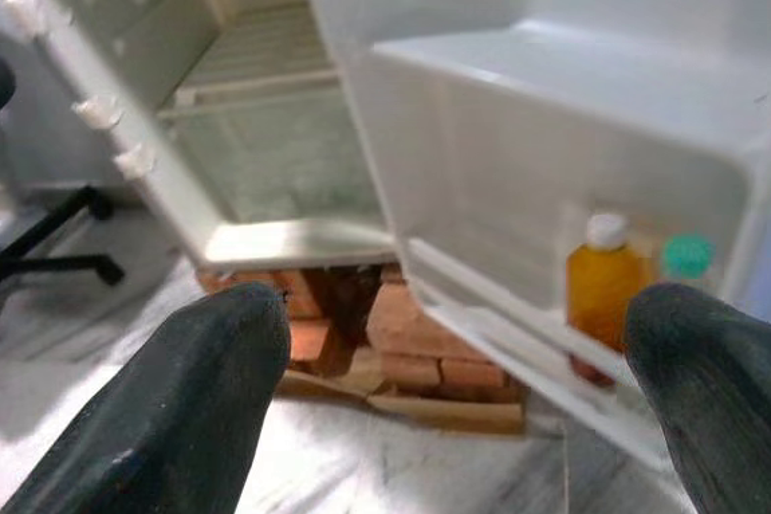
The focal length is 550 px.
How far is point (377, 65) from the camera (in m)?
0.463
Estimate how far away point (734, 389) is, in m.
0.068
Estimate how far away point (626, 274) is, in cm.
44.5
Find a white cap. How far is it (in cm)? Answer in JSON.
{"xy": [606, 228], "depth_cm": 43.2}
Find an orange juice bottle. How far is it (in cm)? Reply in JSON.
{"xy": [606, 273], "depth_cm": 45.1}
